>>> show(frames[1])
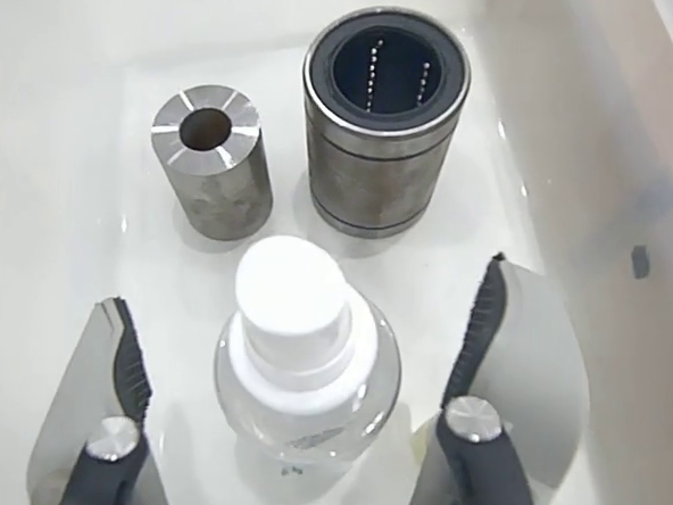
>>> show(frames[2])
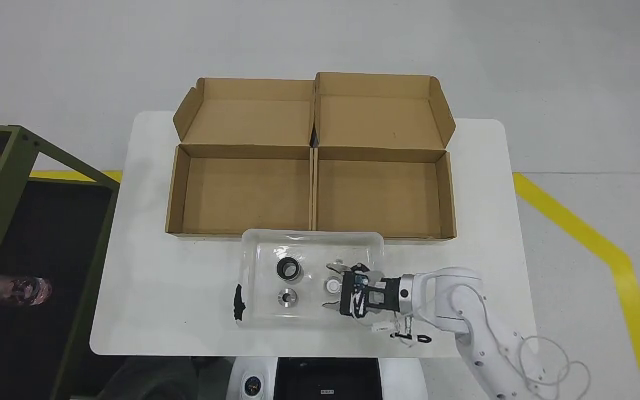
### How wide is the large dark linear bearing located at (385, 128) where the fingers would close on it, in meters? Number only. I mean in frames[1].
0.046

